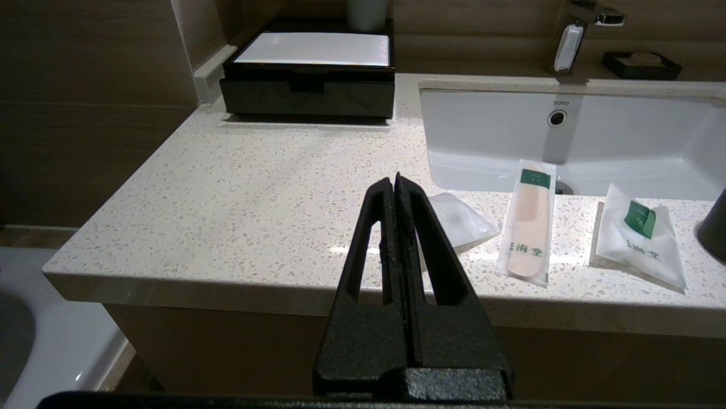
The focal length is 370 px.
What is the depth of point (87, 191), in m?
0.64
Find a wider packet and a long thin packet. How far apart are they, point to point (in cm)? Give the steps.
Wider packet: at (637, 238), depth ≈ 29.2 cm
Long thin packet: at (530, 227), depth ≈ 31.8 cm
Difference in the image plane ≈ 7.6 cm
Depth difference = 31.8 - 29.2 = 2.6 cm
Straight-line distance = √(difference in the image plane² + depth difference²) = √(7.6² + 2.6²) = 8.0 cm
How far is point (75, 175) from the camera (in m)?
0.62
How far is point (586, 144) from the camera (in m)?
0.64
